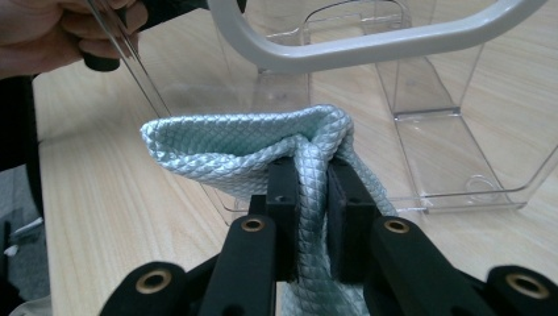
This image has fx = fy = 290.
**Need to know if the pale mint quilted cloth at pixel (244, 144) is further from the camera than pixel (369, 199). Reply YES or NO.**
YES

**Depth to pixel (473, 196), please. Report lengths in centimetres.**
14.8 cm

**How much more distant from the viewpoint is pixel (124, 136) than pixel (469, 141)? Report lengths in centimetres.**
6.9 cm

**What is the depth value of pixel (109, 166)? Report lengths in centimetres.**
21.8 cm

**Camera-to-pixel (96, 30) range? Report lengths in centimetres.**
18.8 cm

**How far off is pixel (459, 116) from whoever took this picture? Report lengths in centimetres.**
18.8 cm

**Quick check: how far is pixel (124, 136) from the pale mint quilted cloth at pixel (244, 144)? Report lengths in centimetres.**
17.9 cm

**Quick check: how far is pixel (473, 196) from pixel (469, 141)? Report lengths in centimetres.**
4.2 cm

